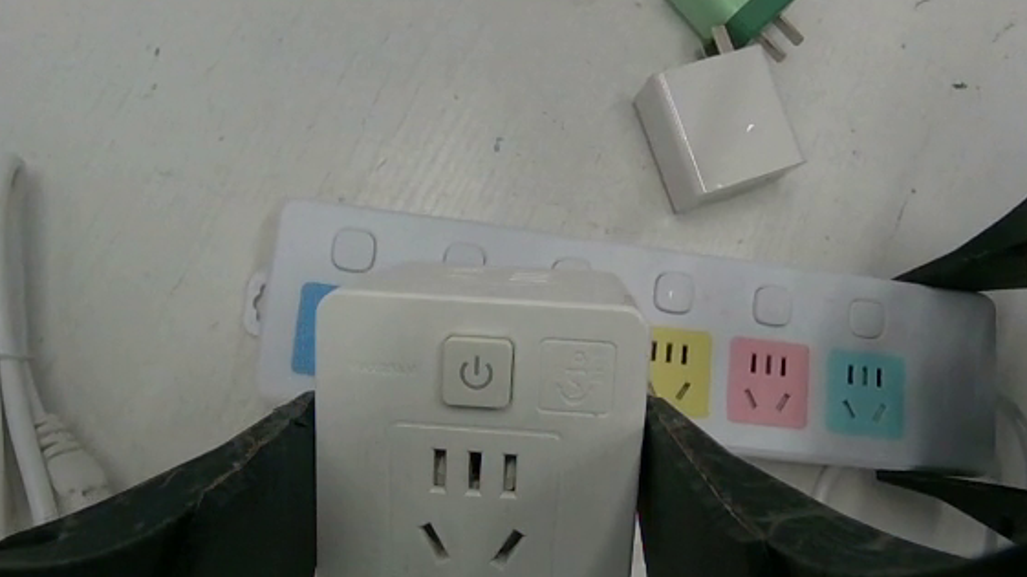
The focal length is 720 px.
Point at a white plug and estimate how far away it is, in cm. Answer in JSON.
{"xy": [476, 425], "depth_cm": 12.7}
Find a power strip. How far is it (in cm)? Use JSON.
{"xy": [797, 380], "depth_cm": 28.8}
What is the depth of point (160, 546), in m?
0.077
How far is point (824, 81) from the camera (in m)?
0.342
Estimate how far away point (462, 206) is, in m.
0.310
